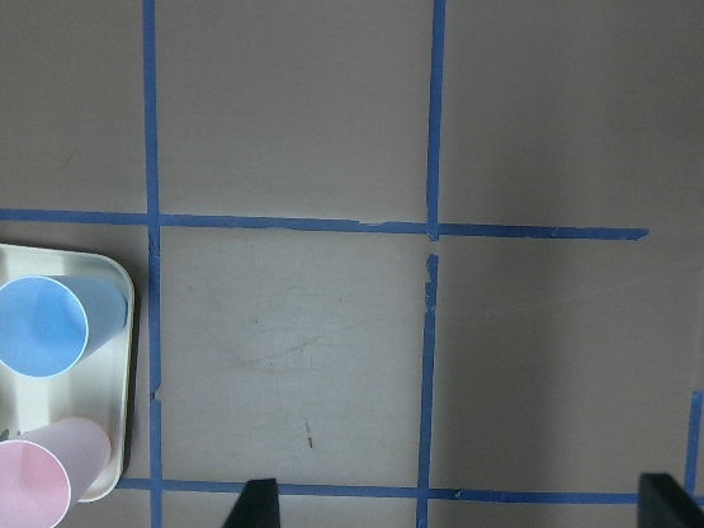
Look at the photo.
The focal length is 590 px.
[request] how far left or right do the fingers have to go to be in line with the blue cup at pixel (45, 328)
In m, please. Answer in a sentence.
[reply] Centering the tool tip on the blue cup at pixel (45, 328) calls for a sideways translation of 0.313 m to the left.
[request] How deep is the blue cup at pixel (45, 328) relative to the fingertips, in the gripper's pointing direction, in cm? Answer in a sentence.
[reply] Depth-wise, along the approach, the blue cup at pixel (45, 328) lies in front of the fingers by 31.8 cm.
